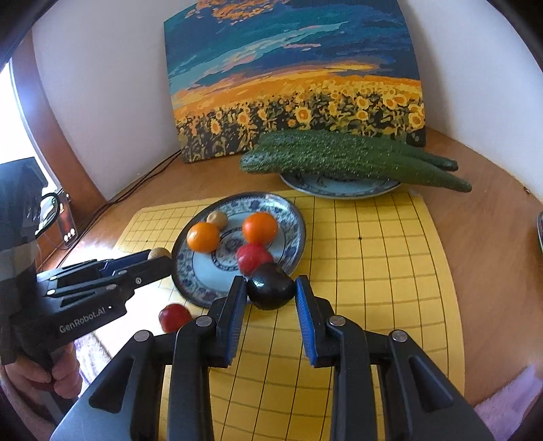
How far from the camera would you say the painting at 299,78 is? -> 28.8 centimeters
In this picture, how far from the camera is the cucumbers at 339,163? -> 20.7 centimeters
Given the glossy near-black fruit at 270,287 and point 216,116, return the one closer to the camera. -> the glossy near-black fruit at 270,287
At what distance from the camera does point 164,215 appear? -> 30.6 centimeters
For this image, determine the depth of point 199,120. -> 37.4 centimeters
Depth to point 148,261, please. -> 14.3 centimeters
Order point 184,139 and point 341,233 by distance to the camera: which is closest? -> point 341,233
